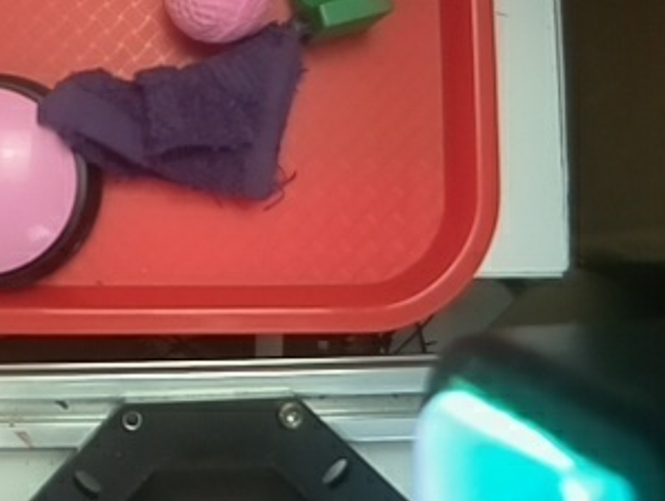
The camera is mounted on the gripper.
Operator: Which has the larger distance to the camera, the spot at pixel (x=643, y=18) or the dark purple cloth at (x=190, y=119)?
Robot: The spot at pixel (x=643, y=18).
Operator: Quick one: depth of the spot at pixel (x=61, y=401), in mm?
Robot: About 282 mm.
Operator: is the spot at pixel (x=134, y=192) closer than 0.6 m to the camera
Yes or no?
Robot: Yes.
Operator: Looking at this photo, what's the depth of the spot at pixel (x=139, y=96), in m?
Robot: About 0.271 m.
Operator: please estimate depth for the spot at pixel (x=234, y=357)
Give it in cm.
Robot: About 30.4 cm.
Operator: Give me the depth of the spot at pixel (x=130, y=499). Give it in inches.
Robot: About 10.2 in.
